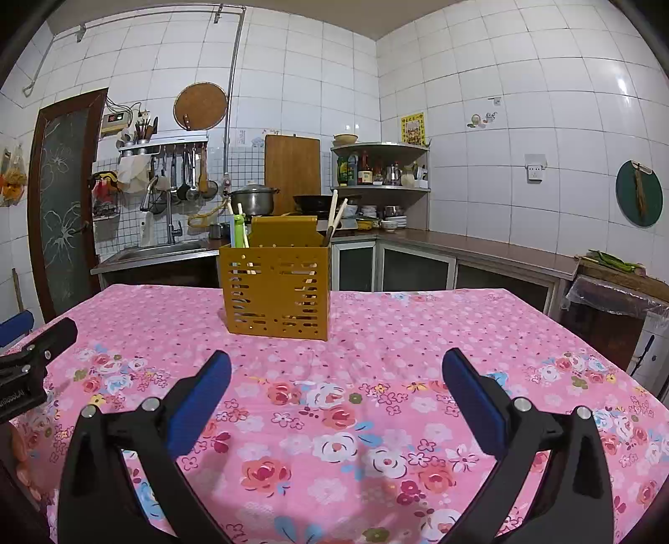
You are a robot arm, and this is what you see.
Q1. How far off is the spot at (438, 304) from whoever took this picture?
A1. 47.5cm

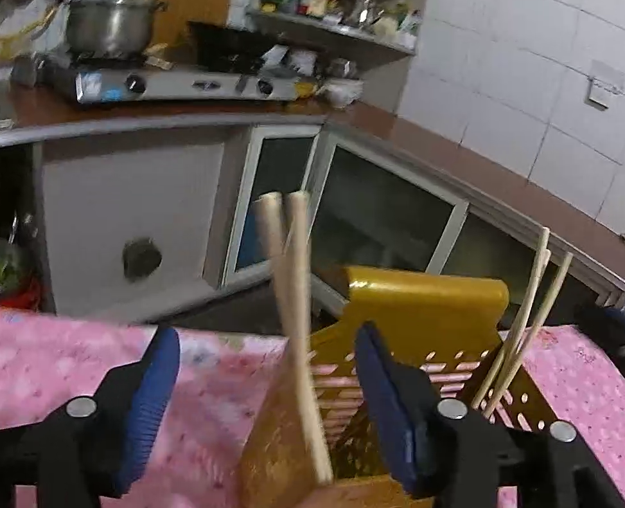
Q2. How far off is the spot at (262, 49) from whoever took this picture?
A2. 114.7cm

